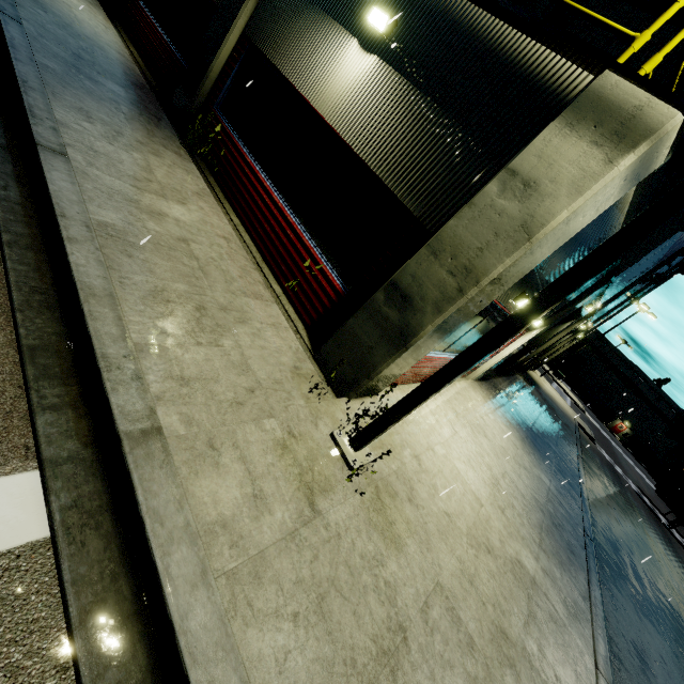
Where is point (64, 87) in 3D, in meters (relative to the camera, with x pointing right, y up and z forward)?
(-4.52, 4.15, 5.57)

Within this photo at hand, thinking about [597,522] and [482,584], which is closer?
[482,584]

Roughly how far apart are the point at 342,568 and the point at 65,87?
8.10 metres

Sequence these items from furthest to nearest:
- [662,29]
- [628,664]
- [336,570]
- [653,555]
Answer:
1. [653,555]
2. [662,29]
3. [628,664]
4. [336,570]

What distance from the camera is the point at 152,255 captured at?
4.27 metres

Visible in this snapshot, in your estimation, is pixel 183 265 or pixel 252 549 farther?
pixel 183 265

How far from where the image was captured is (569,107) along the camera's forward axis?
384cm

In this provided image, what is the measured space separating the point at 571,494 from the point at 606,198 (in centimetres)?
1051

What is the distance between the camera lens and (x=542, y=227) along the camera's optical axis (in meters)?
3.92

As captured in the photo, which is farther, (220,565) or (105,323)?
(105,323)

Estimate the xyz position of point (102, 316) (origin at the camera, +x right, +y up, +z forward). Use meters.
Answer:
(-2.20, 0.23, 3.14)

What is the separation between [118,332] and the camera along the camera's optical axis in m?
3.15

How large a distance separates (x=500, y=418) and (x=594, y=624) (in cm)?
581

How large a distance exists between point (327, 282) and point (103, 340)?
3.54m

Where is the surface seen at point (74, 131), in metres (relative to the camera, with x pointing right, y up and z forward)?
(-3.83, 3.01, 4.89)

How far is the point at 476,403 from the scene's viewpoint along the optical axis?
33.8 feet

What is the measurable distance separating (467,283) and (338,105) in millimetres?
4076

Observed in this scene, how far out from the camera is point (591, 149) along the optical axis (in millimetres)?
3705

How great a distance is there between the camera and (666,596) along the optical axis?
1189 cm

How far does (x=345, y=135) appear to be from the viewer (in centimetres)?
581

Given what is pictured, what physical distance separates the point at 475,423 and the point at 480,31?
7.79 meters

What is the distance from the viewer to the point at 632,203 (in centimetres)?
541

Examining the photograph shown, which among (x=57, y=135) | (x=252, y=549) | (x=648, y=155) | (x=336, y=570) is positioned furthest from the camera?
(x=57, y=135)
